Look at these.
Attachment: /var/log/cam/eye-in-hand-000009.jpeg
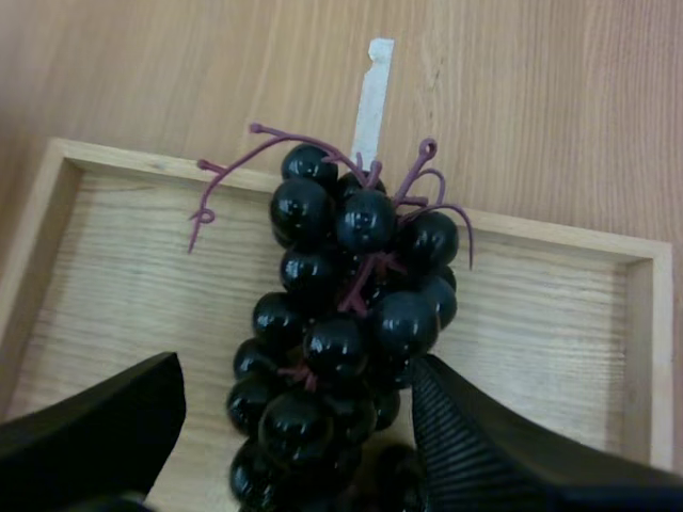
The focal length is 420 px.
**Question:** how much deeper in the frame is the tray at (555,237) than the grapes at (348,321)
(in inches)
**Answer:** 1.6

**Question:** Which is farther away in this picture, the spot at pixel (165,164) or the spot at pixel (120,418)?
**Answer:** spot at pixel (165,164)

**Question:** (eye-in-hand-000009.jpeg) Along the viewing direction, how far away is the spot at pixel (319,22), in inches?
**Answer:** 8.3

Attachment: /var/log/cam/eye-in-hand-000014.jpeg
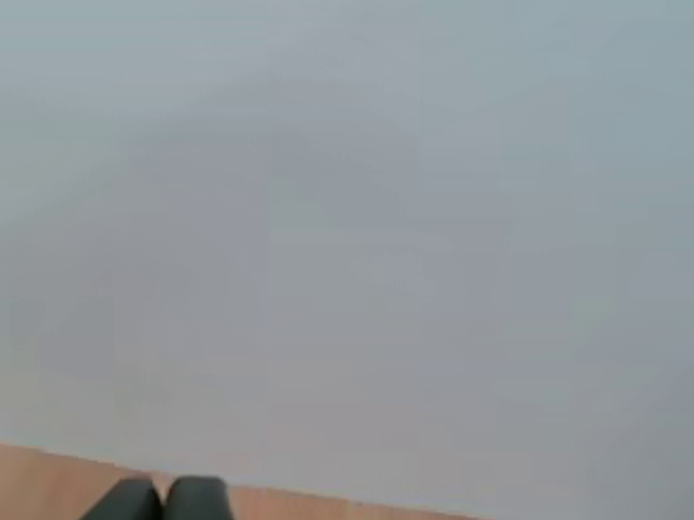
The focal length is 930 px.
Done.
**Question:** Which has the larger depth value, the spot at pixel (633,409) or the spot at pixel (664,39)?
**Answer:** spot at pixel (633,409)

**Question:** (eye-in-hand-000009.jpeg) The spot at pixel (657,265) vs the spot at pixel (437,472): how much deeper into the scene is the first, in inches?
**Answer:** 2.7

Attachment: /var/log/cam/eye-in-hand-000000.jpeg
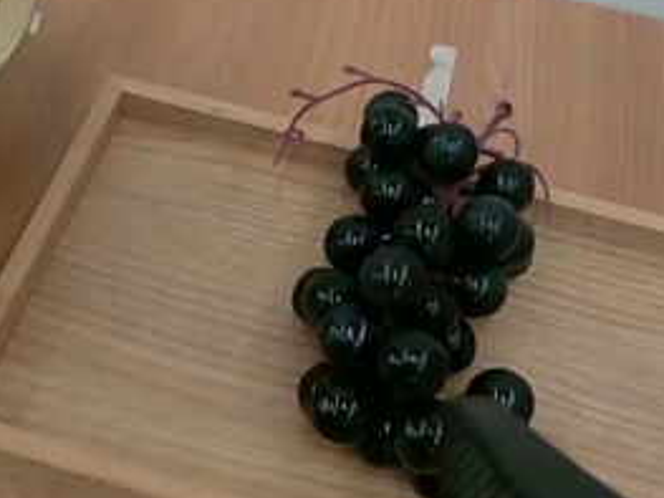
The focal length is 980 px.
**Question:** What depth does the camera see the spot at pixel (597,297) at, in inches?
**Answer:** 14.6

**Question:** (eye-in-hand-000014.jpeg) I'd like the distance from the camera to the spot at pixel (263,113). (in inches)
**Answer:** 19.0

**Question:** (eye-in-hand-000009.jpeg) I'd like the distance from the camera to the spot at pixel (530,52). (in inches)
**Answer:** 8.1

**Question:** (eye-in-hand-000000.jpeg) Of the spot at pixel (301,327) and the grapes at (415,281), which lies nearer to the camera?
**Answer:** grapes at (415,281)

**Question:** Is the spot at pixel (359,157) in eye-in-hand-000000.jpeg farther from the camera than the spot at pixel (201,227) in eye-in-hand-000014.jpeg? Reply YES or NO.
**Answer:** NO

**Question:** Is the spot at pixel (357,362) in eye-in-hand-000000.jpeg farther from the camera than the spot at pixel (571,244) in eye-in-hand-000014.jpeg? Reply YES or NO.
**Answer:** NO

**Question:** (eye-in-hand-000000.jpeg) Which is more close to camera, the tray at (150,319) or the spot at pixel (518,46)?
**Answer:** tray at (150,319)

